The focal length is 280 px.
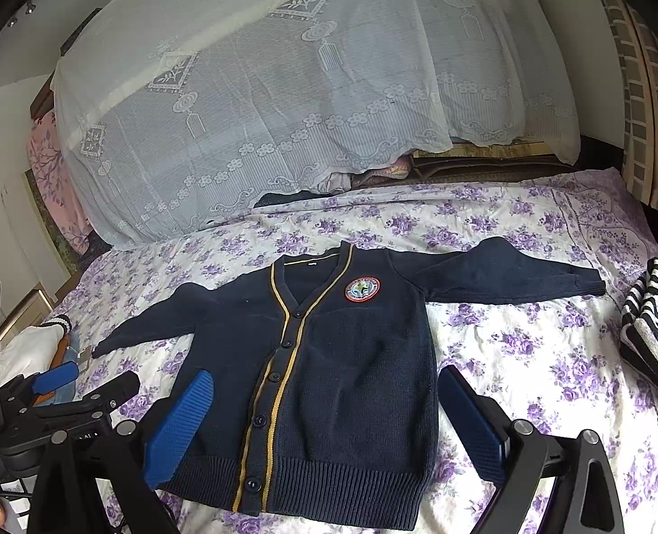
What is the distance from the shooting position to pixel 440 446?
7.30 inches

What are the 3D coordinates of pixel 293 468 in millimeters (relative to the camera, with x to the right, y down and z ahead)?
(-31, 171, 190)

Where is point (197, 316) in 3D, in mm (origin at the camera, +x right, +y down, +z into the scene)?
(-224, 82, 431)

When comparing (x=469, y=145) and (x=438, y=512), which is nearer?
(x=438, y=512)

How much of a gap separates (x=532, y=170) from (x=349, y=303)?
0.647 metres

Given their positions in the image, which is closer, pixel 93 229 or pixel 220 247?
pixel 220 247

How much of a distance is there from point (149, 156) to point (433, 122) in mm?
879

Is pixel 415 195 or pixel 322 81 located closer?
pixel 415 195

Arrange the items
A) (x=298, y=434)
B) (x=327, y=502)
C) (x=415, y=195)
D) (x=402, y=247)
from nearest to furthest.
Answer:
(x=327, y=502) < (x=298, y=434) < (x=402, y=247) < (x=415, y=195)

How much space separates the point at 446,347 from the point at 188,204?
899 mm

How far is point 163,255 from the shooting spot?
75.1cm

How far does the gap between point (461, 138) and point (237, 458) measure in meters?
0.764

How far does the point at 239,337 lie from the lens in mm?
365

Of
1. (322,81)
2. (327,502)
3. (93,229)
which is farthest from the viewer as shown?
(93,229)

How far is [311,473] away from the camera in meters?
0.184

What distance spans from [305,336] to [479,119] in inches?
25.71

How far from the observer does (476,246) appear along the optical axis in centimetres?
36.7

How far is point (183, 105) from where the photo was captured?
2.210 feet

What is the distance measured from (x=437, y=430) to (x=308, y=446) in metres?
0.114

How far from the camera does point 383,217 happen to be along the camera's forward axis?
0.552m

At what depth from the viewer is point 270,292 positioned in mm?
457

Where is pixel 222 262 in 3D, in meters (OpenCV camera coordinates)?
(-0.244, -0.014, 0.604)

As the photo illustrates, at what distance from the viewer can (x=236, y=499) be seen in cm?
16.8
